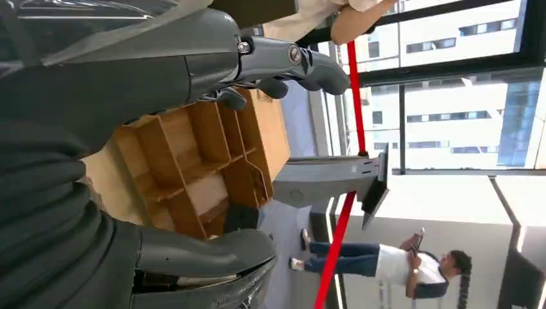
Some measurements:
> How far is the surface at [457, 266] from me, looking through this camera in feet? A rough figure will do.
6
